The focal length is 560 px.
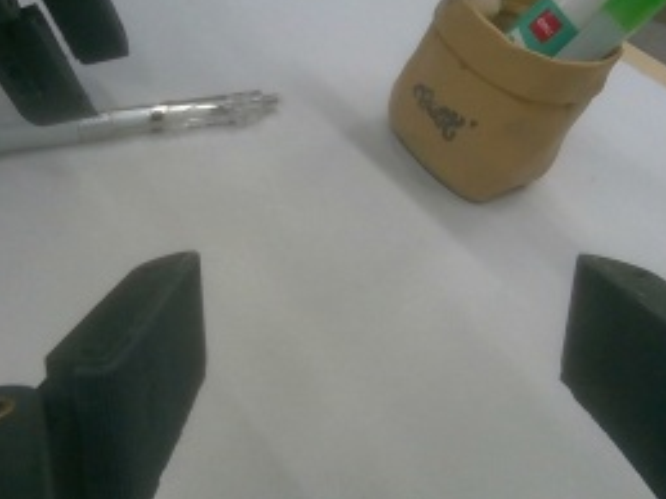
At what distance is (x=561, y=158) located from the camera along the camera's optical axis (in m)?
0.306

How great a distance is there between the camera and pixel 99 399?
2.50 inches

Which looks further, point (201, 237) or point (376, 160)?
point (376, 160)

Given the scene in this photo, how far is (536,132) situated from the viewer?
23.5cm

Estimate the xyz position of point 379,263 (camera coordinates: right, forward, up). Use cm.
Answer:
(1.9, 22.7, -0.6)

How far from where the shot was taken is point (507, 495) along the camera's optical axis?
175 millimetres

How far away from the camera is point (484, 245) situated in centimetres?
24.7

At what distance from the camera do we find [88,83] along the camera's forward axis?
10.28 inches

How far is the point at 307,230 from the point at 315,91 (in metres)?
0.101

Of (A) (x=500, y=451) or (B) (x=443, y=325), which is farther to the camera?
(B) (x=443, y=325)

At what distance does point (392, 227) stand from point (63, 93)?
0.137m

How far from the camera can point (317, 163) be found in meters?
0.259

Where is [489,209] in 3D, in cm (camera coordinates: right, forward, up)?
(7.4, 26.4, 1.9)

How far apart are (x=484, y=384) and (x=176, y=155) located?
15.7cm

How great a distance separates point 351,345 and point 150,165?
0.374 ft

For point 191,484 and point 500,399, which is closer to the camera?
point 191,484

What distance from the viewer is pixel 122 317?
76 mm
